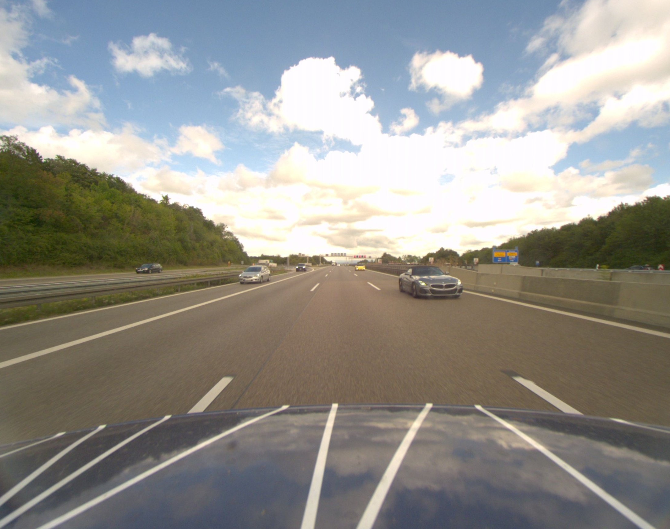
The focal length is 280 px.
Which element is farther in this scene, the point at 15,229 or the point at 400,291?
the point at 15,229

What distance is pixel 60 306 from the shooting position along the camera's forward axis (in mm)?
10555

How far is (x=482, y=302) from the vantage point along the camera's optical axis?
10.5 meters

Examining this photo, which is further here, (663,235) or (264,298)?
(663,235)

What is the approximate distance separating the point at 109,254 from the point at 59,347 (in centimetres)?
4861

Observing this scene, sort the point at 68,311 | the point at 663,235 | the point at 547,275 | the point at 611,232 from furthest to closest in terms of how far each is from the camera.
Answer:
the point at 611,232, the point at 663,235, the point at 547,275, the point at 68,311

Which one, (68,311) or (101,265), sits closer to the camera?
(68,311)

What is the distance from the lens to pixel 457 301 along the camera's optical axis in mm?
11014

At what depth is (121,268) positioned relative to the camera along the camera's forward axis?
45.4 meters

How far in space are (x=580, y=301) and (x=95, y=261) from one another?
54.2m

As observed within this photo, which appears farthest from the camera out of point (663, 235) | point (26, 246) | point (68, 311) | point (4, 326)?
point (663, 235)

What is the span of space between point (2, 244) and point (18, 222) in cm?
608

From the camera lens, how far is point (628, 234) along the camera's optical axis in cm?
6169

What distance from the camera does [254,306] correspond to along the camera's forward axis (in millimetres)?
11000

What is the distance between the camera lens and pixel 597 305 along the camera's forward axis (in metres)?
7.39

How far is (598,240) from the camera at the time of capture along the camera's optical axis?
69.4 metres

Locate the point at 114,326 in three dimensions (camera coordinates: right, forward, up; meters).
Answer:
(-6.33, 8.00, -1.77)

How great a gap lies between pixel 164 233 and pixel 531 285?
78973 millimetres

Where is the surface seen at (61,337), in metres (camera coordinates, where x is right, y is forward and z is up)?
(-6.67, 6.79, -1.78)

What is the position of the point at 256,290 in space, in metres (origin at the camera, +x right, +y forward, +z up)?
(-4.87, 17.27, -1.63)

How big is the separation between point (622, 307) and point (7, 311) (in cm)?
1639

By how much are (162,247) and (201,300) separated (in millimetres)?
56976

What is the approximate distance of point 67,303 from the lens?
9.73 m
